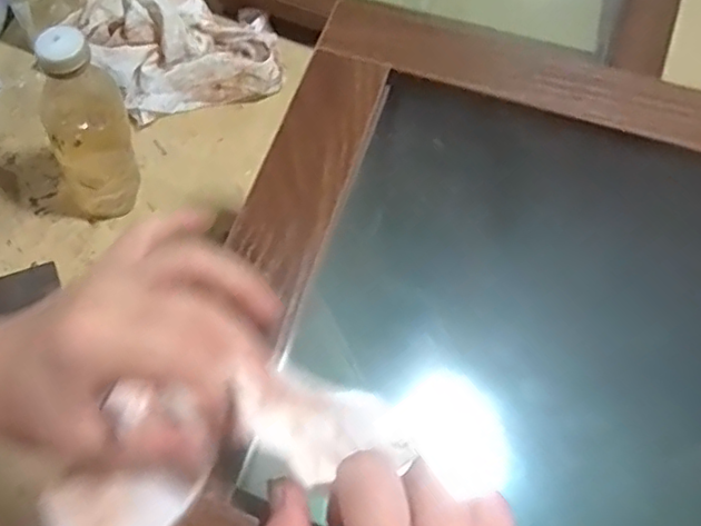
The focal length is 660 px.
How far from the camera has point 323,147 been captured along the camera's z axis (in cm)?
36.1

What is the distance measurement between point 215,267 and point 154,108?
464 millimetres

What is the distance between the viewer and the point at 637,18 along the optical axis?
0.803 m

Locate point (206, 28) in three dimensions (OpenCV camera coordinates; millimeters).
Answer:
(-165, -265, 716)

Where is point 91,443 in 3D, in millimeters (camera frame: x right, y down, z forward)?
(-105, 72, 253)

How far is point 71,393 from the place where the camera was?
244 millimetres

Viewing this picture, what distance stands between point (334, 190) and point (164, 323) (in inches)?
4.99

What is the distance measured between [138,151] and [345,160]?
389 millimetres

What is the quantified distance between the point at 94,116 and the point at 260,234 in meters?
0.277

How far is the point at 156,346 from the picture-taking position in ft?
0.824

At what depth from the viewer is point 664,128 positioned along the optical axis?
1.329 ft

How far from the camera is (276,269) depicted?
323 millimetres

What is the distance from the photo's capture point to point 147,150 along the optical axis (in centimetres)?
67.7

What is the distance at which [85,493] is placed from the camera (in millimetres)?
261

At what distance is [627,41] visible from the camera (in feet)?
2.621

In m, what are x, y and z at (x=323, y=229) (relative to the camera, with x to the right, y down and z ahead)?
(-0.017, -0.017, 0.336)
